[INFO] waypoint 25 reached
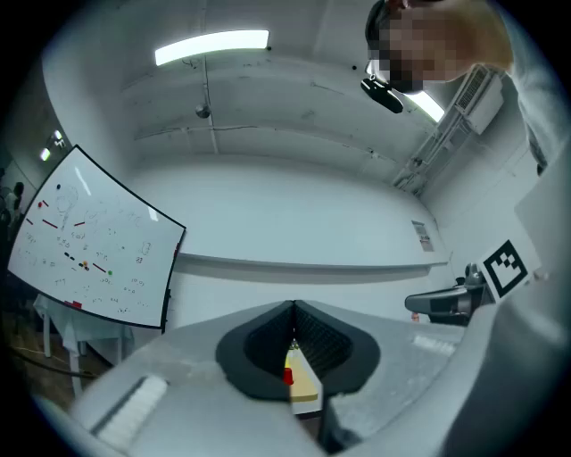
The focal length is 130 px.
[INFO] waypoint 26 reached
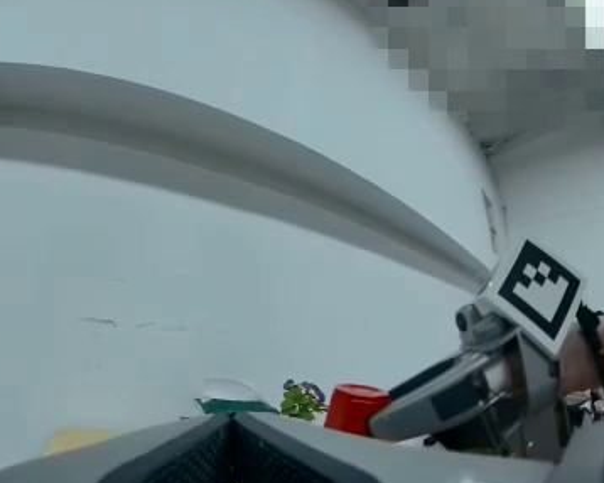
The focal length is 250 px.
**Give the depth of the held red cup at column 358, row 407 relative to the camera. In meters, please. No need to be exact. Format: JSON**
{"result_m": 0.2}

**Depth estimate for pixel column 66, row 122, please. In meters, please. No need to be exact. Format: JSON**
{"result_m": 0.4}

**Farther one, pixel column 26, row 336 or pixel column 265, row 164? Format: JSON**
{"result": "pixel column 265, row 164"}

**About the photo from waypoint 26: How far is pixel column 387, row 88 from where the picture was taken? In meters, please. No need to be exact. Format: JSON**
{"result_m": 1.2}

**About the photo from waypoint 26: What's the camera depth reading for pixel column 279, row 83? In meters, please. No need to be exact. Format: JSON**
{"result_m": 0.7}

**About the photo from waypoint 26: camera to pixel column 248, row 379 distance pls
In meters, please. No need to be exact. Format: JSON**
{"result_m": 0.6}

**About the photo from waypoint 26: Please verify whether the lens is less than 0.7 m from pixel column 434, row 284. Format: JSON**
{"result": false}

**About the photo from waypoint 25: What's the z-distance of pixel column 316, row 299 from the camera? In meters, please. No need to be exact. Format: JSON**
{"result_m": 1.1}

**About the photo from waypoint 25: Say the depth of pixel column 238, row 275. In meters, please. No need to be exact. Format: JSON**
{"result_m": 1.1}

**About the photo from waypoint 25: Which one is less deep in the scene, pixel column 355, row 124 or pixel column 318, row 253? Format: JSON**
{"result": "pixel column 318, row 253"}

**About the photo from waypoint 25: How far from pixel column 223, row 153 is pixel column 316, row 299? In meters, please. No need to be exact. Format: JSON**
{"result_m": 2.3}

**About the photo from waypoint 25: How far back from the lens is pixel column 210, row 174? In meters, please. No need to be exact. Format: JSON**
{"result_m": 1.5}

